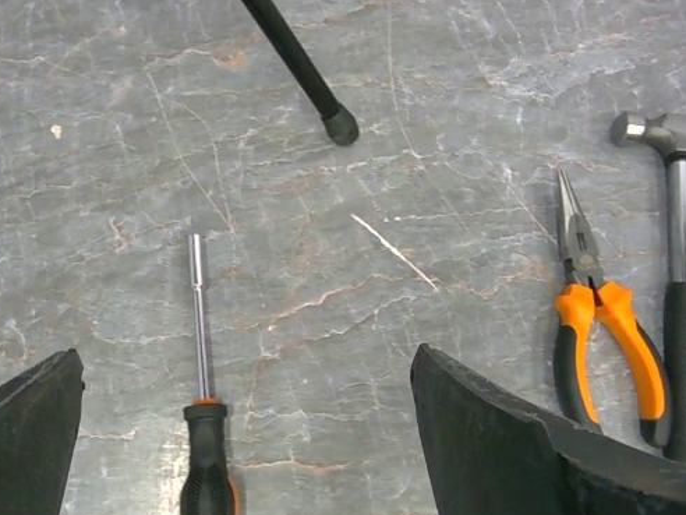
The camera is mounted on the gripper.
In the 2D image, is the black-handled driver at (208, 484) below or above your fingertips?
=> Below
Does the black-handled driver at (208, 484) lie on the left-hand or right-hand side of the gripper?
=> Left
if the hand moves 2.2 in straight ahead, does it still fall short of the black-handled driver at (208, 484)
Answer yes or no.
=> No
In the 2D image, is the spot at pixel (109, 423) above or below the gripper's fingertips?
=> Below
